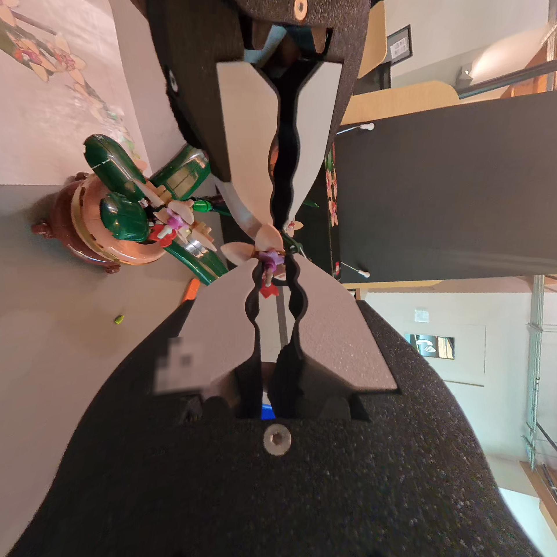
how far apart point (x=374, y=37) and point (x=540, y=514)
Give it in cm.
Approx. 650.9 cm.
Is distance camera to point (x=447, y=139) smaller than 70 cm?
Yes.
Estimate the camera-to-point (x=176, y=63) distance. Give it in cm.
Approx. 7.1 cm.
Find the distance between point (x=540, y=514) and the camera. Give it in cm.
Approx. 357.0 cm.
